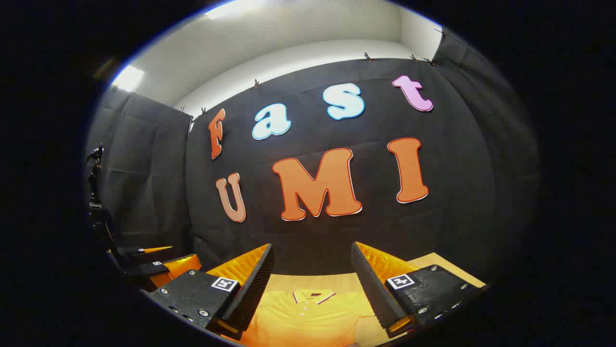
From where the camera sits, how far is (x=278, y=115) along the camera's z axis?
2.412 ft

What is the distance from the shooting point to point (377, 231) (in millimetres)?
573

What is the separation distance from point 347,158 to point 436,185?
0.446m

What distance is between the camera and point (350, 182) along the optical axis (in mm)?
604

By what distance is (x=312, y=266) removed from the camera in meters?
0.633

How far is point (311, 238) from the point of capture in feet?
2.081

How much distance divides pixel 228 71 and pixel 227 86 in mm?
472

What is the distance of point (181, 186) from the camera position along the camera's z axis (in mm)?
678

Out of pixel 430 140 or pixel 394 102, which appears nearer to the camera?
pixel 430 140

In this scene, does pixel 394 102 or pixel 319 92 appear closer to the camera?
pixel 394 102

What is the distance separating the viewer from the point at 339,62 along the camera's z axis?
28.07 inches

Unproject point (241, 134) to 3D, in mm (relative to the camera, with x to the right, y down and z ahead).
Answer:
(-369, -272, 762)

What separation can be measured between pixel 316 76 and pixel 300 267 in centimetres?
119.7

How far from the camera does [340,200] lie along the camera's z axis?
1.992 feet

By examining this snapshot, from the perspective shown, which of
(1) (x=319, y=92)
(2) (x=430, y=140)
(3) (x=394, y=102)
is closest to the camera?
(2) (x=430, y=140)

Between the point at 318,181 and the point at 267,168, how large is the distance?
25.1 centimetres

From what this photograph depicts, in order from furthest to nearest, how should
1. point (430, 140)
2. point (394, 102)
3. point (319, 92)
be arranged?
point (319, 92)
point (394, 102)
point (430, 140)

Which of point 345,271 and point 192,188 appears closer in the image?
point 345,271

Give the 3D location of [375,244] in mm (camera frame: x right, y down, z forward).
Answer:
(290, 329, 571)

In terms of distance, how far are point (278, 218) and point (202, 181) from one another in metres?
0.556

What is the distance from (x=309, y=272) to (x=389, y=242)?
1.369ft

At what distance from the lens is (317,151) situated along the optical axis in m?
0.653

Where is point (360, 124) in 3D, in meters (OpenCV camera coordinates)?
(0.232, -0.271, 0.628)
